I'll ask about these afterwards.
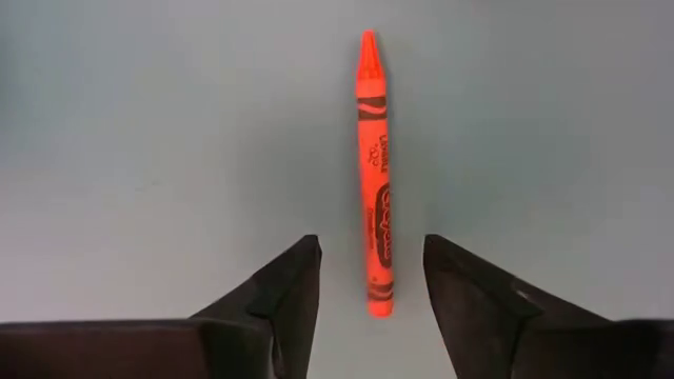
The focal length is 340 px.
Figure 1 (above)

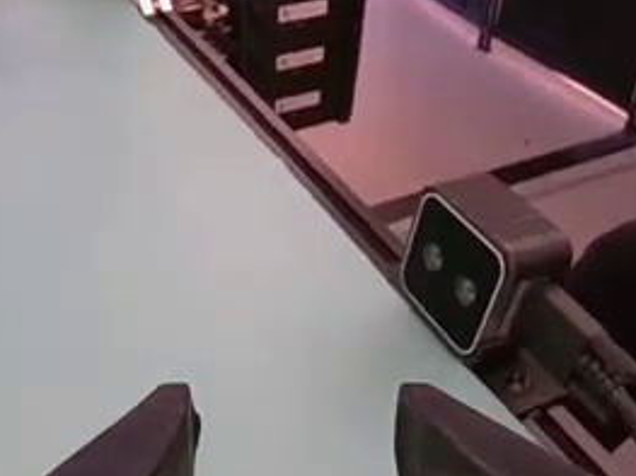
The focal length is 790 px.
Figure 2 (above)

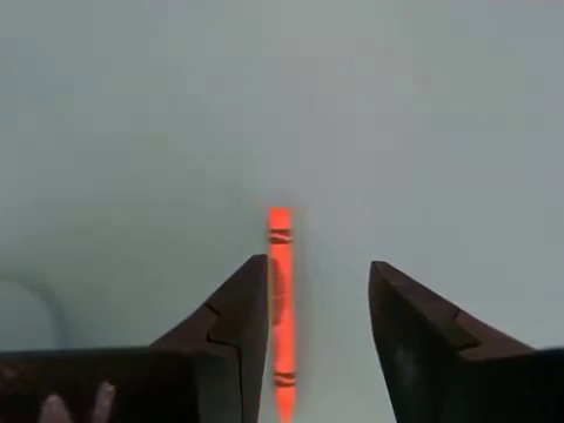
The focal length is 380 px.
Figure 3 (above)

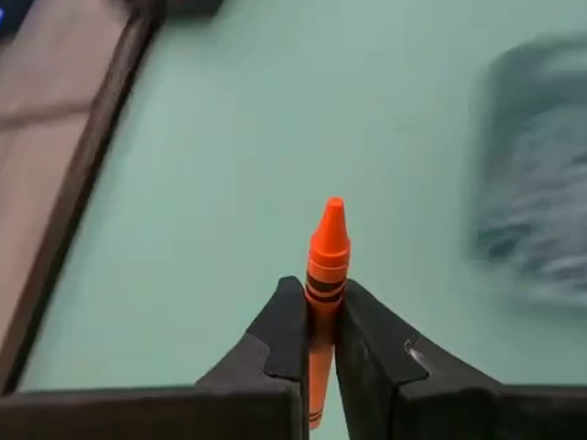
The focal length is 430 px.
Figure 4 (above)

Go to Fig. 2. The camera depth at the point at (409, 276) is 29cm.
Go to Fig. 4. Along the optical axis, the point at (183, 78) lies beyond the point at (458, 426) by 47cm.
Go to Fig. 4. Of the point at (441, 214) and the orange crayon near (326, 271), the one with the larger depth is the point at (441, 214).
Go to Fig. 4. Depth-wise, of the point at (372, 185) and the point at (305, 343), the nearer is the point at (305, 343).
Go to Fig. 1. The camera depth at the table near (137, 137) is 11cm.
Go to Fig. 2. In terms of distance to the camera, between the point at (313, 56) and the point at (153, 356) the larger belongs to the point at (313, 56).
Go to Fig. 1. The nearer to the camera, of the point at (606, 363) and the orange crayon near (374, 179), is the point at (606, 363).
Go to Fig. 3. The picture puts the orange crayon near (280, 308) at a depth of 16cm.
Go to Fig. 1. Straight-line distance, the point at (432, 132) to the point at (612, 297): 8cm.
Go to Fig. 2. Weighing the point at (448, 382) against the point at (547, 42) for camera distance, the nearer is the point at (448, 382).
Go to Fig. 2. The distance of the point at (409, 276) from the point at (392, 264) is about 3cm.
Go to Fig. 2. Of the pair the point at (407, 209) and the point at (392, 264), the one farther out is the point at (407, 209).
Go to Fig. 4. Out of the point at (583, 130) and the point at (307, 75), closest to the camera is the point at (583, 130).
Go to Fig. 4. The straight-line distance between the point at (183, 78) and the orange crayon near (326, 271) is 48cm.
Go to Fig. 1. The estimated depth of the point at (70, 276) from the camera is 13cm.
